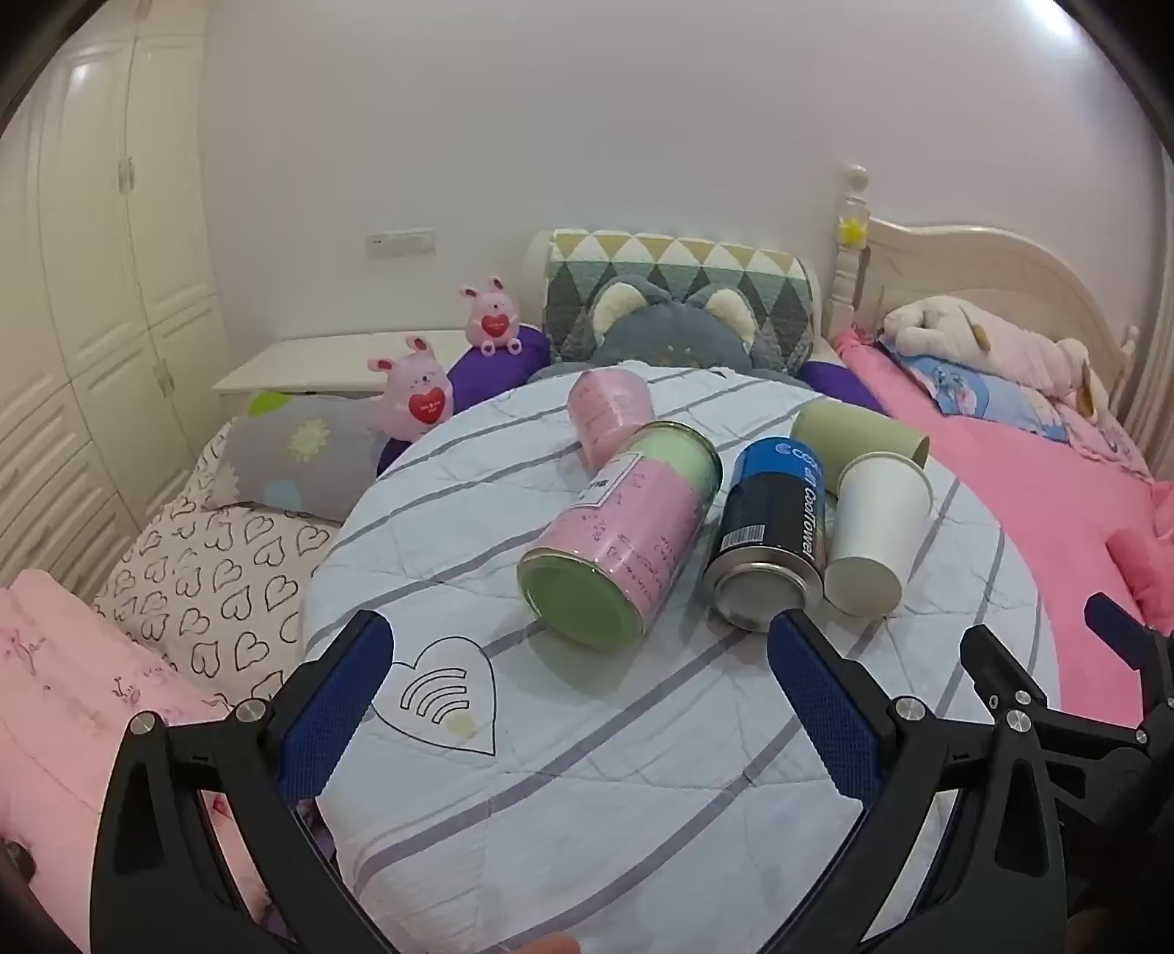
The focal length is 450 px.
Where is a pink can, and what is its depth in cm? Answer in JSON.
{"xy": [601, 571], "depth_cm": 18.1}
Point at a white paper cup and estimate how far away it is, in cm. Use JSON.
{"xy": [886, 494], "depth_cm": 22.5}
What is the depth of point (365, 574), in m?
0.249
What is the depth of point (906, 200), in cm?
83.0
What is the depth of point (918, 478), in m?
0.228
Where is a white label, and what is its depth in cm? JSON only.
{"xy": [605, 481], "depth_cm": 22.7}
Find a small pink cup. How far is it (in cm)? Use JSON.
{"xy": [609, 402], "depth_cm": 31.3}
